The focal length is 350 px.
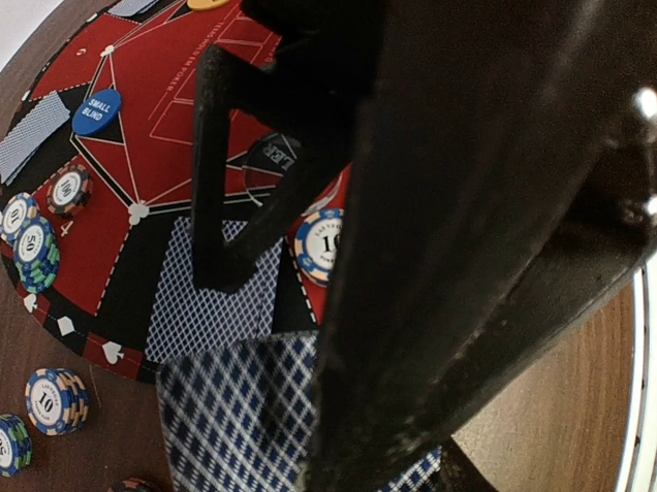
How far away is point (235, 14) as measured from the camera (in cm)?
27.1

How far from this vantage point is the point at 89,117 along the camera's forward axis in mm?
225

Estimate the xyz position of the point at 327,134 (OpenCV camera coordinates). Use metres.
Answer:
(0.000, -0.040, 0.119)

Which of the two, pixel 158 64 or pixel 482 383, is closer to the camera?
pixel 482 383

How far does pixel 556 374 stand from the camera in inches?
6.62

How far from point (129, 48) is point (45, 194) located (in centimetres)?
16.0

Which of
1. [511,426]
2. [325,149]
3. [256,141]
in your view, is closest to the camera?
[325,149]

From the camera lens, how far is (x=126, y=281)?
18.4 cm

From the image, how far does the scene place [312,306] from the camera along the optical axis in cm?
18.0

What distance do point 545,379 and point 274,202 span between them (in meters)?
0.181

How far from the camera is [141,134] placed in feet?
0.725

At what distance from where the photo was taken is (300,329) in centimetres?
17.6

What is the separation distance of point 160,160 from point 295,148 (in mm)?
93

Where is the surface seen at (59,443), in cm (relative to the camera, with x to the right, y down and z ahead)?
(-17.1, 12.2, 14.9)

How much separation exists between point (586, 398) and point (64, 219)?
368mm

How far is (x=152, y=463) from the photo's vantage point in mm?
150

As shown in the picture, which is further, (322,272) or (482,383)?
(322,272)

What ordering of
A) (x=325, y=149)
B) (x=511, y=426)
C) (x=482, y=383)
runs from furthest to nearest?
(x=511, y=426) > (x=325, y=149) > (x=482, y=383)

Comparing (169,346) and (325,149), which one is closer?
(325,149)

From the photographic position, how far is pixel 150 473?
148 mm

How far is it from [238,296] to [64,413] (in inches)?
5.01

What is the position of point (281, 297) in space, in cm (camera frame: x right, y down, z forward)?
(-2.5, 2.7, 18.2)

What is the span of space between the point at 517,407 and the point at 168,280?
0.693 ft
